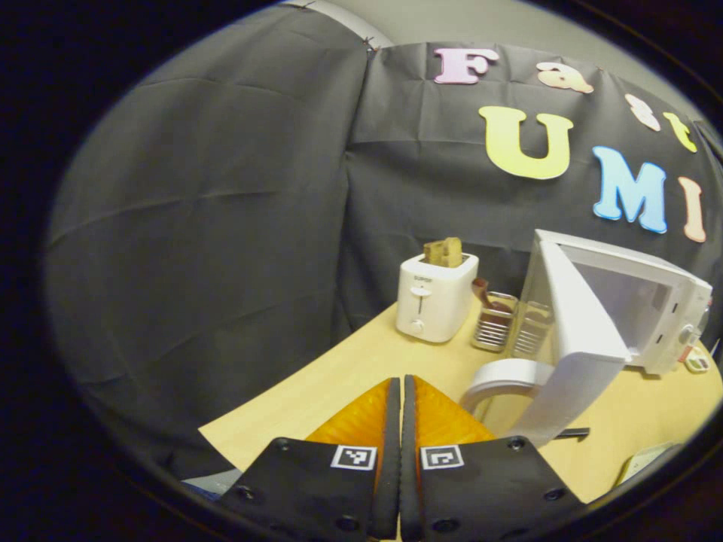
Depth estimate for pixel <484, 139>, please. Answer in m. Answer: 0.647
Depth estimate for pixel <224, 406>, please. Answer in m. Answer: 0.561
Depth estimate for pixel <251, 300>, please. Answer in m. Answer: 0.647
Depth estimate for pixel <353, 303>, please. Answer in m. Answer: 0.991
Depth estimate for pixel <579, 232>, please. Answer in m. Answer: 0.556
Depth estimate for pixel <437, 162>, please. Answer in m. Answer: 0.734
